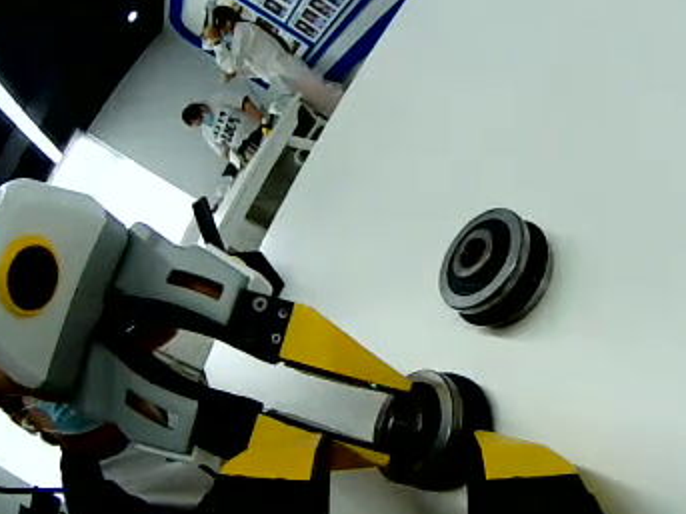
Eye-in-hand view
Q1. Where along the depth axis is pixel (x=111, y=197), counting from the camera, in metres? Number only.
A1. 3.735

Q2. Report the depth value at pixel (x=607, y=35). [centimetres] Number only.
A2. 16.0

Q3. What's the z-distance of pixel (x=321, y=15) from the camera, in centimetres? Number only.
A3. 286.8

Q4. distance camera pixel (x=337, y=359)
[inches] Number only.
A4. 5.4

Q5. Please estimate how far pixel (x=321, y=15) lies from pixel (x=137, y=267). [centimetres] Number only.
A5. 327.5

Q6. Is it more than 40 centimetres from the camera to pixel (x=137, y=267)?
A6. No

